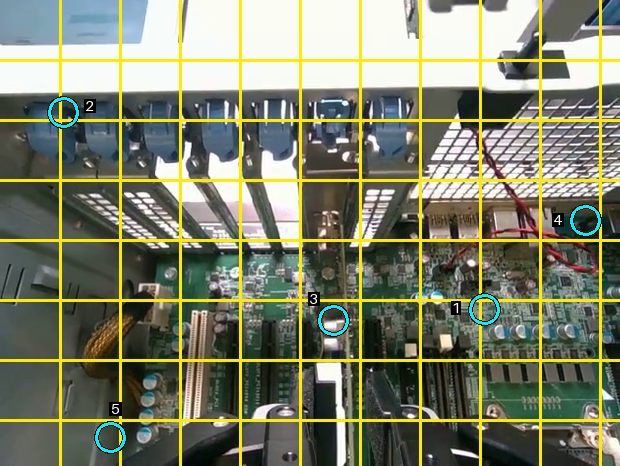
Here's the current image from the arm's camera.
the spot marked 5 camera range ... 20.0 cm.
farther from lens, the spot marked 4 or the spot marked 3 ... The spot marked 4.
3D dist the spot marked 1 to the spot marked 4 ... 9.1 cm.
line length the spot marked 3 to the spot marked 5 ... 13.8 cm.
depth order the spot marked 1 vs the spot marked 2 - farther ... The spot marked 1.
